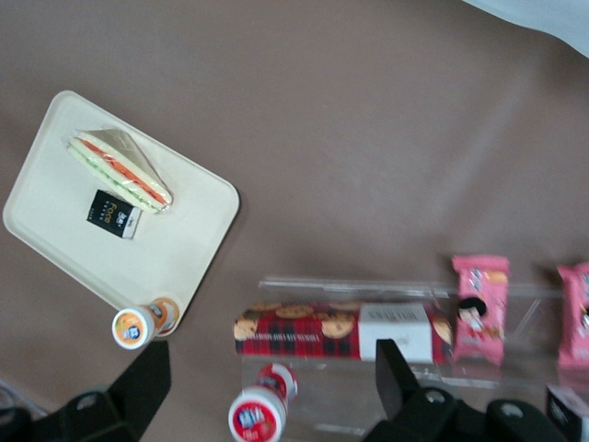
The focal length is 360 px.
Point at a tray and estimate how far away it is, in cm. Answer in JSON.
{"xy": [189, 243], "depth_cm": 54.5}
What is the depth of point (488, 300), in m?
0.393
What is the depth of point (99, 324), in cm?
58.2
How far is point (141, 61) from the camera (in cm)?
56.8
